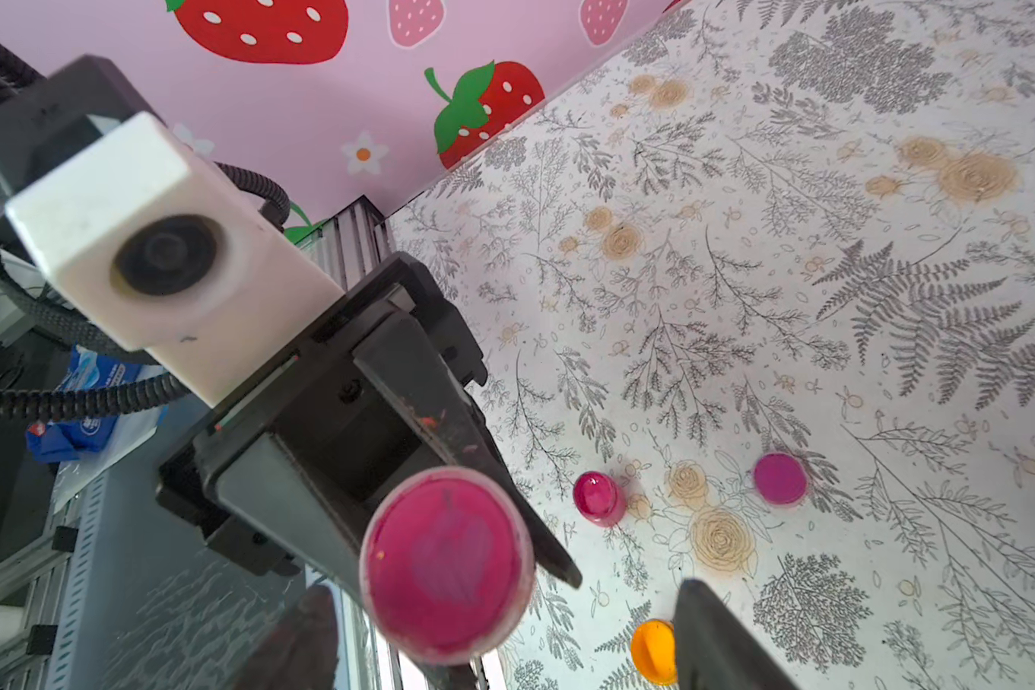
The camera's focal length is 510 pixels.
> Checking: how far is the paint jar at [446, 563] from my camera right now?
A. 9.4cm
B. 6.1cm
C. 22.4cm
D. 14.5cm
A
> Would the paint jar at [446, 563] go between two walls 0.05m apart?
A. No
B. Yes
B
